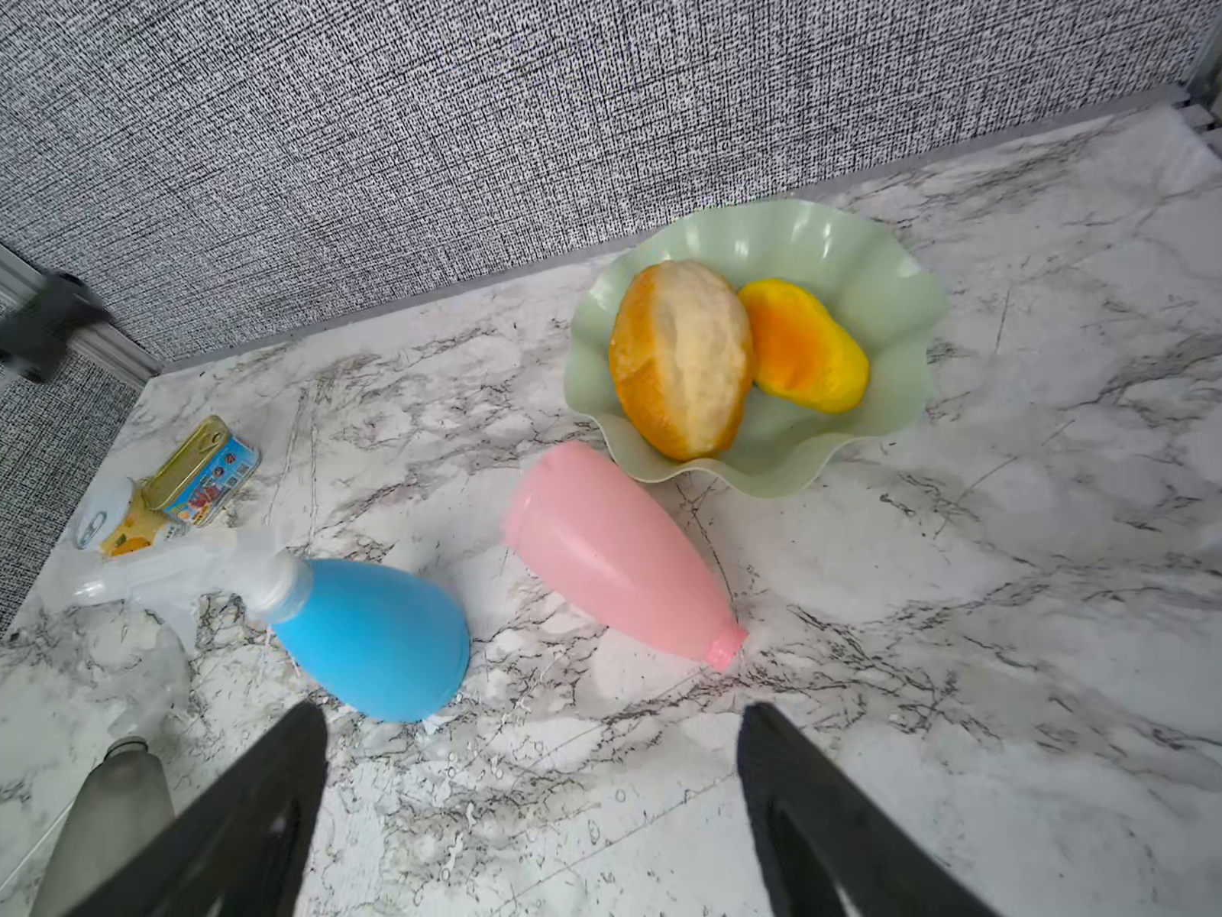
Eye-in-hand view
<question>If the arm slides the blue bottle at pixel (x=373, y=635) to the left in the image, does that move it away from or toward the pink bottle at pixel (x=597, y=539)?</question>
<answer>away from</answer>
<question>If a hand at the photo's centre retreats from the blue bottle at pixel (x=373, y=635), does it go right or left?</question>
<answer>right</answer>
